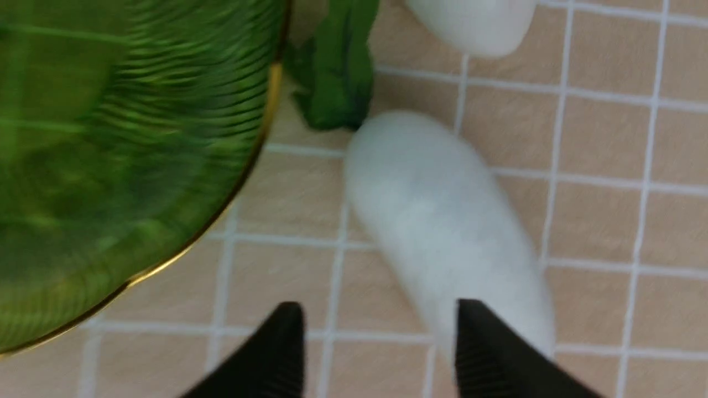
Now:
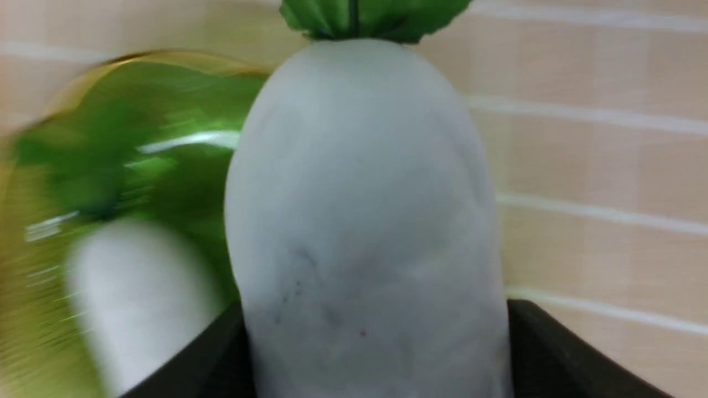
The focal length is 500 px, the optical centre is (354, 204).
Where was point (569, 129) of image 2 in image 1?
out of view
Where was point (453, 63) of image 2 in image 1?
out of view
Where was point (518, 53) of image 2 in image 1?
out of view
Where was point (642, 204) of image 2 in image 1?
out of view
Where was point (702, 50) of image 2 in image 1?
out of view
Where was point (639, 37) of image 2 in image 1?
out of view
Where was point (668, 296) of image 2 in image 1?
out of view
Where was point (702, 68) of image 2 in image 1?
out of view
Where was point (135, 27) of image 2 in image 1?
out of view
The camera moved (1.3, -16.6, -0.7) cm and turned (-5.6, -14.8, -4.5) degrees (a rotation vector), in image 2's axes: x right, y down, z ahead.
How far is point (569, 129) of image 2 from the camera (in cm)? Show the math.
Same point in image 1: out of view, so can't triangulate
Depth ≈ 21.8 cm
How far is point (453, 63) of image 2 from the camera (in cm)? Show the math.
Same point in image 1: out of view, so can't triangulate
Depth ≈ 22.2 cm
